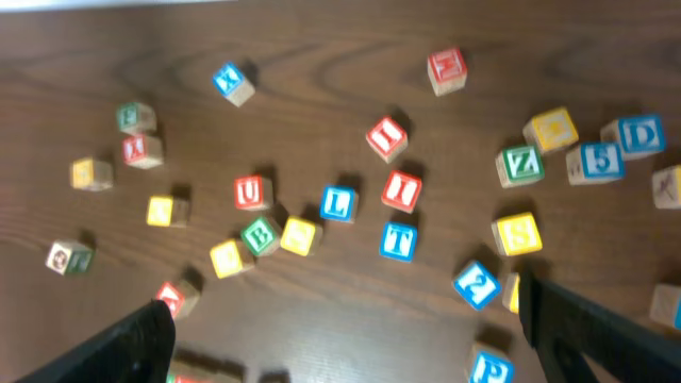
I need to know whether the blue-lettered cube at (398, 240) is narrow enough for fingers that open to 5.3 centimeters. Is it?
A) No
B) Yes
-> B) Yes
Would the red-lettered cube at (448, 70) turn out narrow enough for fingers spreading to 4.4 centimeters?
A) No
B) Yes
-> B) Yes
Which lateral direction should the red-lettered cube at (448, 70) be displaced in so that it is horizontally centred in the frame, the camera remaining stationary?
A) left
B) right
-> A) left
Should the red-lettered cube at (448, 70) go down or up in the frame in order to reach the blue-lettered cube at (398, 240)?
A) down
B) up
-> A) down
